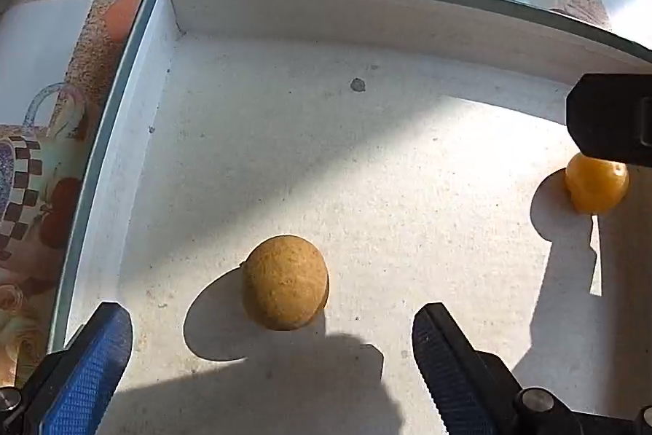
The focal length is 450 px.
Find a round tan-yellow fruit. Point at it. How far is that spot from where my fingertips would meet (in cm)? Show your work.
Where the fingertips would meet: pixel (270, 305), depth ≈ 13.1 cm
Round tan-yellow fruit: pixel (285, 271), depth ≈ 11.9 cm
Forward = object depth - fingertip depth = 11.9 - 13.1 = -1.2 cm
Right of the fingertips ≈ 0.4 cm
Down from the fingertips ≈ -1.3 cm
Total distance = √(forward² + right² + down²) = √((-1.2)² + 0.4² + (-1.3)²) = 1.8 cm
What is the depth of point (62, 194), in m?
0.152
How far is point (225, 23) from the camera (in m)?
0.167
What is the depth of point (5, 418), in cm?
6.4
